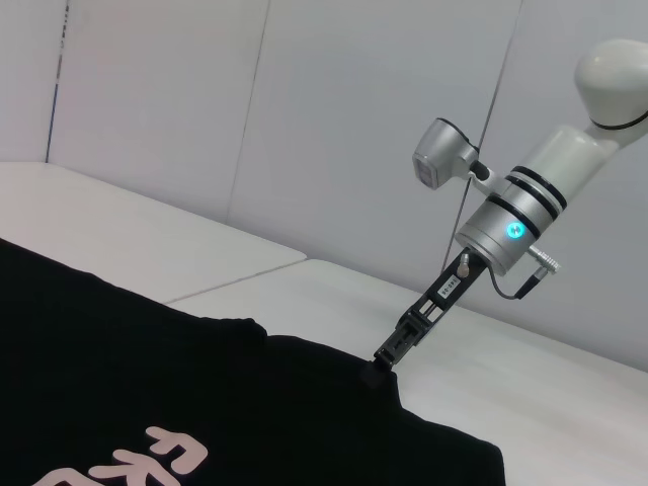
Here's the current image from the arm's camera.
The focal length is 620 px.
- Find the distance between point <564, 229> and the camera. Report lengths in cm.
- ~83.8 centimetres
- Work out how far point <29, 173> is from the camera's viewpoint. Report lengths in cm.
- ~103.8 centimetres
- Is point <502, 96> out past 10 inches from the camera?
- yes
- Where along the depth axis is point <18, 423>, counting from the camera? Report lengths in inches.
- ~15.3 inches
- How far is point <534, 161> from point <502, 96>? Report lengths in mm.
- ~369 millimetres
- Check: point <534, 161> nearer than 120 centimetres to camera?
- yes
